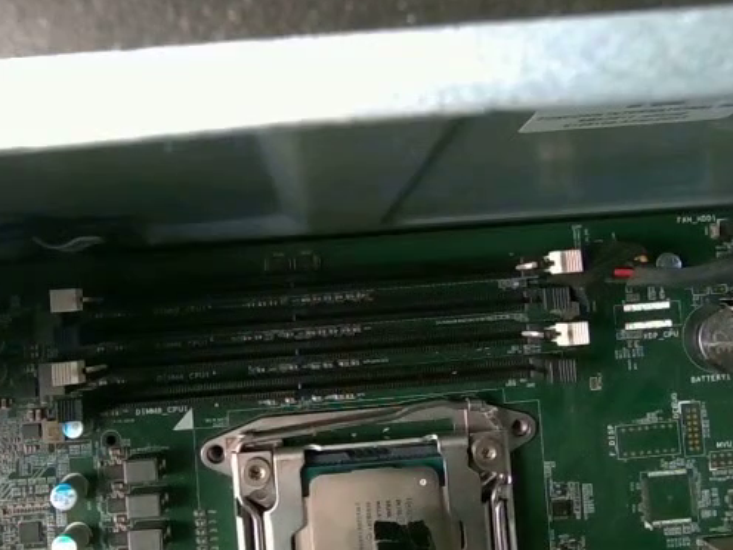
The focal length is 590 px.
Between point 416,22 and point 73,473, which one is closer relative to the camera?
point 416,22

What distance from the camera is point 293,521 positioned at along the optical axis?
17.1cm

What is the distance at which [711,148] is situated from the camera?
0.110 m

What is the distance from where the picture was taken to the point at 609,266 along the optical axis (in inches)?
6.63

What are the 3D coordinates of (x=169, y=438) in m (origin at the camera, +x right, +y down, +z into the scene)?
(-0.061, 0.050, 0.176)

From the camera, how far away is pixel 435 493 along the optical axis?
6.84 inches

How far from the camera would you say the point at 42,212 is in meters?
0.135

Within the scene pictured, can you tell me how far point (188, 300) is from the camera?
0.178 m

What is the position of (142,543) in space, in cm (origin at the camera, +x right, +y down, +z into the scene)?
(-6.6, 7.9, 16.7)

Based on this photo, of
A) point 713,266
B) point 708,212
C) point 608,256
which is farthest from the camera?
point 708,212

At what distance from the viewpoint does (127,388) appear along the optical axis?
174mm

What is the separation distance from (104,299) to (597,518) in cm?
16.8

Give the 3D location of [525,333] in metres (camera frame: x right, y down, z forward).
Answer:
(0.048, 0.018, 0.181)

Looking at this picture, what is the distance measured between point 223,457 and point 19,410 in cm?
6.5

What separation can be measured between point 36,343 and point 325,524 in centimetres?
10.4

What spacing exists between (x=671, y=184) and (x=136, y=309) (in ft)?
0.502

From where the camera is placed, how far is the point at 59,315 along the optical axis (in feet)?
0.562

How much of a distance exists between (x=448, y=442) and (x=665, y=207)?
100 millimetres

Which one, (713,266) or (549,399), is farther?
(549,399)

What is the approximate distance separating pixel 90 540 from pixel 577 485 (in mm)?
151

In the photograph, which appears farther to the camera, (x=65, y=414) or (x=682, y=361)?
(x=682, y=361)

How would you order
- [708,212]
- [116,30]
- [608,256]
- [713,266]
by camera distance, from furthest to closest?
[708,212] > [608,256] > [713,266] > [116,30]

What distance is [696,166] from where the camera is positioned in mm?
127
